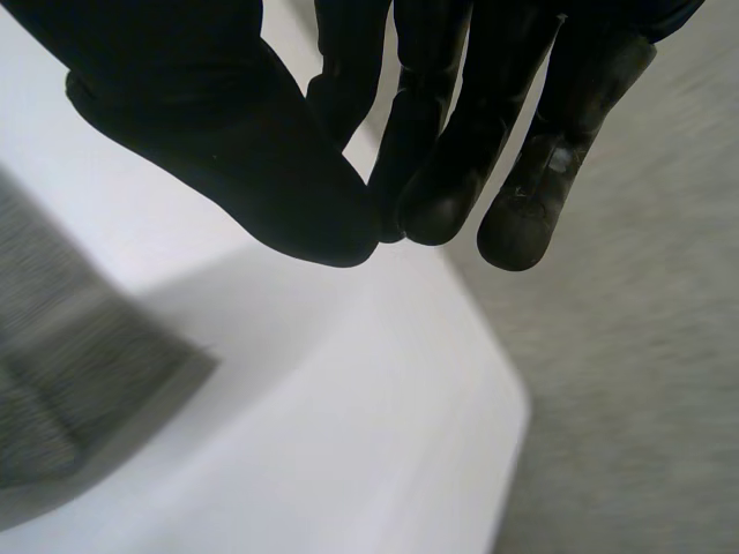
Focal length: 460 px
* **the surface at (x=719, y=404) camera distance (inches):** 24.4
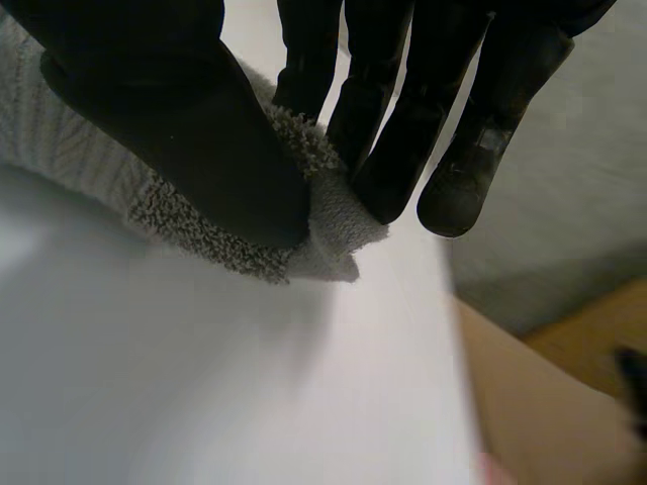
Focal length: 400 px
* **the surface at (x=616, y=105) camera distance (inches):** 24.1
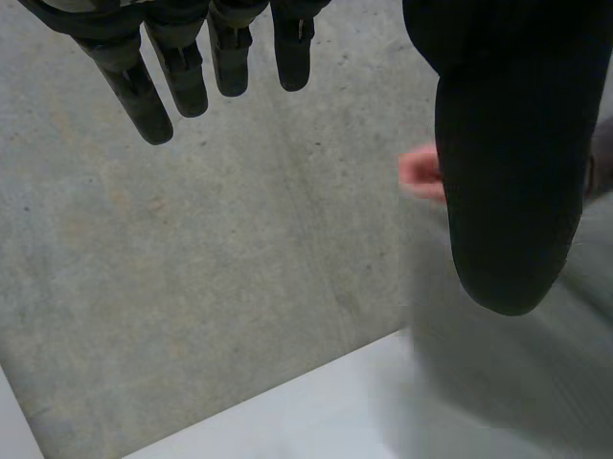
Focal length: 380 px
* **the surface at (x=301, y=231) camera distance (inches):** 29.3
